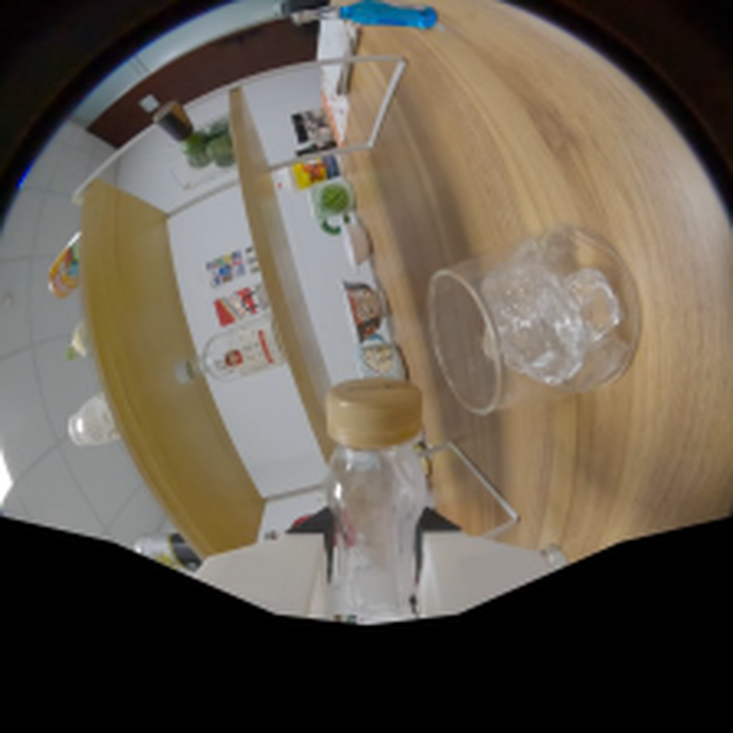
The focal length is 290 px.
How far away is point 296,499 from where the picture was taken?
5.310 feet

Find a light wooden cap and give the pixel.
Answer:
(381, 417)

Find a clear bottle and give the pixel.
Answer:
(377, 499)

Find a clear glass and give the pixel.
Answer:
(531,319)

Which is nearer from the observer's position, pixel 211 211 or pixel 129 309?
pixel 129 309

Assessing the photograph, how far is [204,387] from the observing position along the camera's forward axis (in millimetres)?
345

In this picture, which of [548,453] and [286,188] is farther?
[286,188]

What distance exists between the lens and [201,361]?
0.629 ft

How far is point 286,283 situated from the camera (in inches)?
7.38

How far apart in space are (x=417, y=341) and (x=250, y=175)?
364mm

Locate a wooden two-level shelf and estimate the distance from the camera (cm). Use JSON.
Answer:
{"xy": [269, 279], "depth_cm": 16.2}

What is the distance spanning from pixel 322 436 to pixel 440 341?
10.1 cm

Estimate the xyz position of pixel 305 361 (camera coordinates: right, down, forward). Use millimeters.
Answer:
(-39, -4, 180)

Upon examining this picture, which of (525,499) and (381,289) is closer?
(525,499)

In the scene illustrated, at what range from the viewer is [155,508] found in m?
1.50

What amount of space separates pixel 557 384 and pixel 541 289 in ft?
0.12

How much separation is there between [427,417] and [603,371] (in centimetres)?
48.2

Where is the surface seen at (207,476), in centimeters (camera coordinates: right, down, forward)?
(-18.5, 12.6, 27.9)

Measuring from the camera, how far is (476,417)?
312 mm

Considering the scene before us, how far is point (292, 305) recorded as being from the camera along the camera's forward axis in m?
0.19

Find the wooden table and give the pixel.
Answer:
(574, 148)

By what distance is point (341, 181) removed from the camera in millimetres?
542
